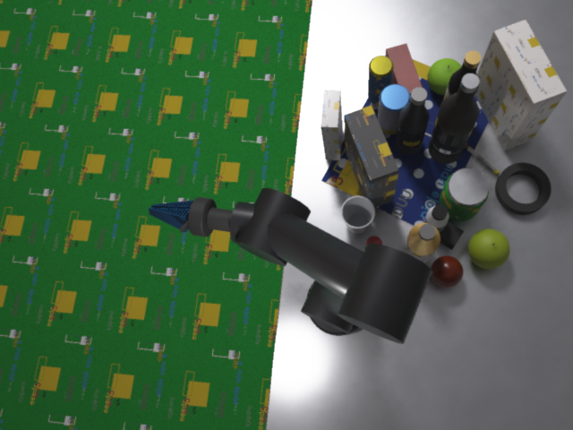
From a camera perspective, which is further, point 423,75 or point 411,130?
point 423,75

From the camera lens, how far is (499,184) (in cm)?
119.4

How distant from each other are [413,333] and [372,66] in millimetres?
571

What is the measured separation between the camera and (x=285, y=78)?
6.935 ft

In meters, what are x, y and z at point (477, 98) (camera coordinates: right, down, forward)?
(0.442, -0.271, 1.272)

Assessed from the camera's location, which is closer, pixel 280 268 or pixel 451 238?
pixel 451 238

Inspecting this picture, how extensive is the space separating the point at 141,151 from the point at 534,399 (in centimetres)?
156.5

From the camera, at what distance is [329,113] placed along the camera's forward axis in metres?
1.12

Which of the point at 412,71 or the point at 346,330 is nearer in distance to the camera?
the point at 346,330

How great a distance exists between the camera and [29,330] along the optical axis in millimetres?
1958

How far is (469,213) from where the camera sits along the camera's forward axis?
1143 millimetres

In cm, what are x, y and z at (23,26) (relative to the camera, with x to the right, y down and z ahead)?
(-107.1, -77.0, 232.7)

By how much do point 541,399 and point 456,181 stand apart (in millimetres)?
464

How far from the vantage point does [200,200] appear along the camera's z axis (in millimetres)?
1041

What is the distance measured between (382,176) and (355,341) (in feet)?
1.17

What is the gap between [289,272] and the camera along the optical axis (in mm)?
1222

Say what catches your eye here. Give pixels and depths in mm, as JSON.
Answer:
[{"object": "cube", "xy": [450, 236], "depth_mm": 1162}, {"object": "bottle", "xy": [413, 124], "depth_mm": 1118}, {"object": "box", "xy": [332, 124], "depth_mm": 1114}]

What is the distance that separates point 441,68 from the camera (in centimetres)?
123.0
